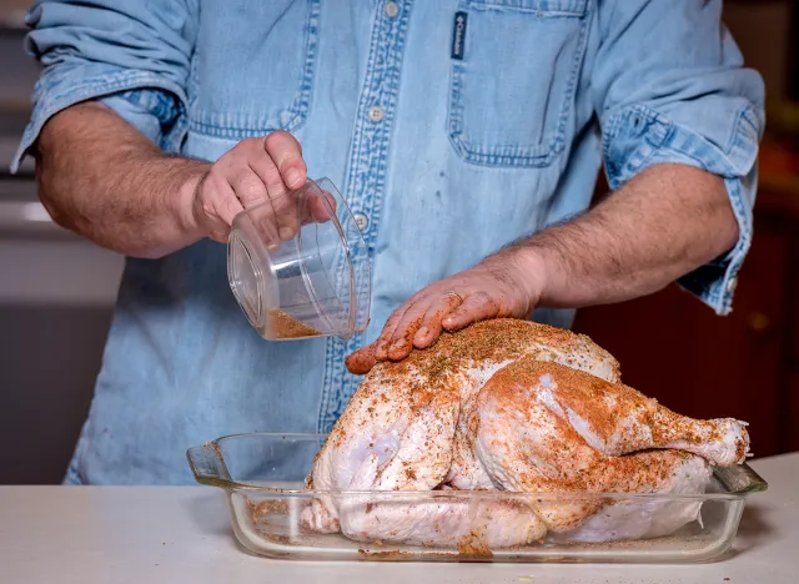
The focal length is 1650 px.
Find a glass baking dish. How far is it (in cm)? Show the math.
Position in the image: (287, 538)
Edges: (197, 478), (737, 528)
Size in pixels = √((737 − 197)² + (528 − 478)²) = 542 px
True size ≈ 37.8 cm
Depth = focal length × true size / size in pixels = 1650 × 37.8 / 542 = 115.1 cm
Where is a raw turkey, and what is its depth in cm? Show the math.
Position in the image: (511, 447)
Edges: (320, 451), (747, 439)
Size in pixels = √((747 − 320)² + (451 − 439)²) = 427 px
True size ≈ 30.3 cm
Depth = focal length × true size / size in pixels = 1650 × 30.3 / 427 = 117.1 cm
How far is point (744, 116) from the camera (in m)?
1.541
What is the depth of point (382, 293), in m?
1.487
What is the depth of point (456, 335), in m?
1.246
